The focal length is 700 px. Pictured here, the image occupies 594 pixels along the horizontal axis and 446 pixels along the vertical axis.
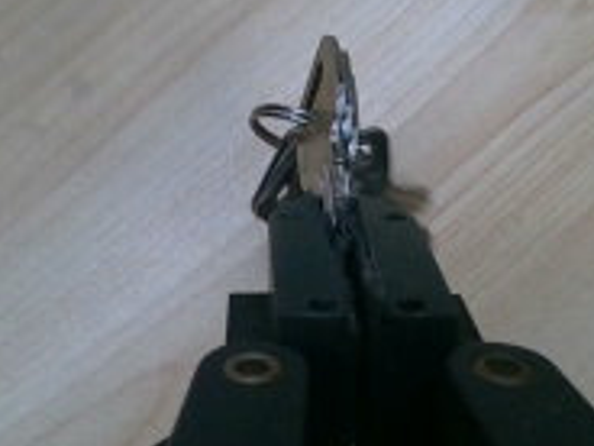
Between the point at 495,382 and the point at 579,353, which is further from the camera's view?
the point at 579,353

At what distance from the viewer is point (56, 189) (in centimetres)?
17.6

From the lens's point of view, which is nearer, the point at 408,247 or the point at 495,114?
the point at 408,247

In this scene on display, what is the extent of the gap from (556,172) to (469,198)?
0.077ft

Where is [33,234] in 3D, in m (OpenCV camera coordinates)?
(-0.067, 0.003, 0.175)

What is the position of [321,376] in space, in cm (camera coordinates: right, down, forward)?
(0.3, 1.8, 8.1)

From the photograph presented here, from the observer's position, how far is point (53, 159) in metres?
0.178

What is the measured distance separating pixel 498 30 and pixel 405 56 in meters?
0.026

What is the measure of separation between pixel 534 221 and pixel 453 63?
0.150 ft

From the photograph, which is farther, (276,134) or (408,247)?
(276,134)

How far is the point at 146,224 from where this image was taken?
0.578 feet

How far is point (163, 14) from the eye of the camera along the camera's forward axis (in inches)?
7.24

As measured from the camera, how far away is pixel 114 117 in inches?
7.07

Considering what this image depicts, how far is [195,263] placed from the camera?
6.89 inches

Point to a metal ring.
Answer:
(259,121)

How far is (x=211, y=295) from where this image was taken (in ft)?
0.570

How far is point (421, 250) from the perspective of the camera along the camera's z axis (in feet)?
0.303
